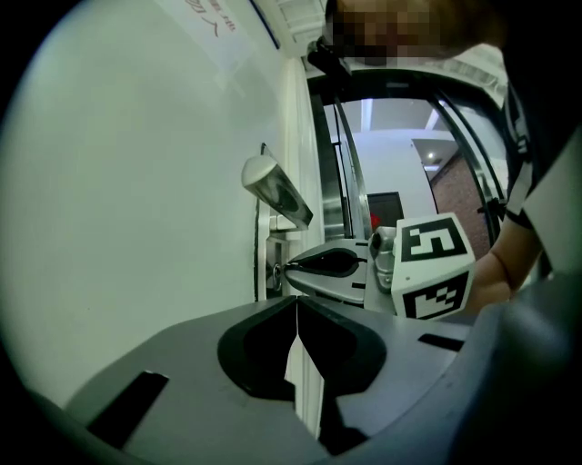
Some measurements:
Question: How far does the lock cylinder @ (x=275, y=272) lie from the point of view of this shot? A rough figure will do. Reply in plain English.
Answer: The depth at the lock cylinder @ (x=275, y=272) is 18 centimeters.

Question: How far does the camera sit from the surface at (x=406, y=163)? A rough figure will do. Reply in plain English.
Answer: The camera sees the surface at (x=406, y=163) at a depth of 202 centimeters.

Question: Report the depth value at the surface at (x=205, y=197). A rough figure will do. Reply in plain English.
Answer: The camera sees the surface at (x=205, y=197) at a depth of 11 centimeters.

Question: Which one's further back, the surface at (x=277, y=115) or the surface at (x=207, y=220)? Reply in plain English.
Answer: Of the surface at (x=277, y=115) and the surface at (x=207, y=220), the camera is farther from the surface at (x=277, y=115).

Question: Determine the additional camera distance of the surface at (x=265, y=125) over the surface at (x=227, y=287). A rough figure will do. Reply in plain English.
Answer: The front-to-back separation from the surface at (x=227, y=287) back to the surface at (x=265, y=125) is 8 centimeters.

Question: Estimate the camera's range to the surface at (x=210, y=161). A rough figure will do. Reply in plain English.
Answer: The camera sees the surface at (x=210, y=161) at a depth of 11 centimeters.

Question: how far is the lock cylinder @ (x=275, y=272) from the surface at (x=205, y=197) in real life
A rough figure will do. Reply in plain English.
Answer: The vector from the surface at (x=205, y=197) to the lock cylinder @ (x=275, y=272) has a length of 13 centimeters.

Question: How far off is the surface at (x=227, y=287) from the surface at (x=277, y=115)? A rough figure will do. Reply in plain English.
Answer: The surface at (x=277, y=115) and the surface at (x=227, y=287) are 35 centimeters apart.

